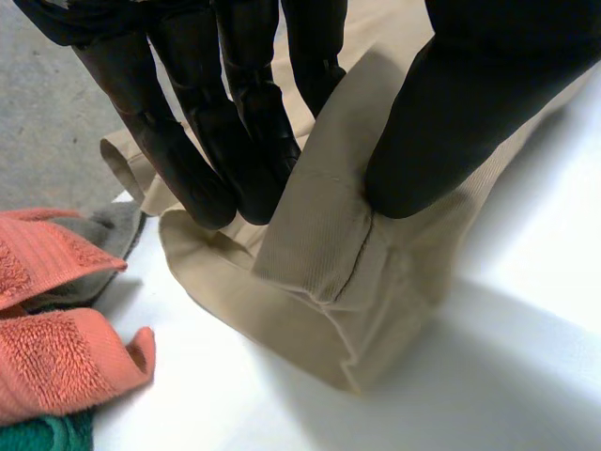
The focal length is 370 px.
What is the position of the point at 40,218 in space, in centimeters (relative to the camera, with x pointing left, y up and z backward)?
(25.2, 1.0, -35.4)

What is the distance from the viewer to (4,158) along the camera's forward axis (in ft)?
1.685

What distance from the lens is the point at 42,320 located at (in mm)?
194

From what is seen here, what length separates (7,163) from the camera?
517 mm

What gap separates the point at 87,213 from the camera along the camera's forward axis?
58.5 centimetres

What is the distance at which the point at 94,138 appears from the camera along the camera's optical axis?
56.5 centimetres

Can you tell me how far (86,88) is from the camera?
0.544 metres

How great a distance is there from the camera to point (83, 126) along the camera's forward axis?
553 mm

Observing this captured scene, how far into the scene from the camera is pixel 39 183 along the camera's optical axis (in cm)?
54.3

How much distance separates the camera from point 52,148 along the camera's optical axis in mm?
540

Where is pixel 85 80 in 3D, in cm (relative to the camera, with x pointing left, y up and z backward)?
(31.8, 21.9, -54.0)
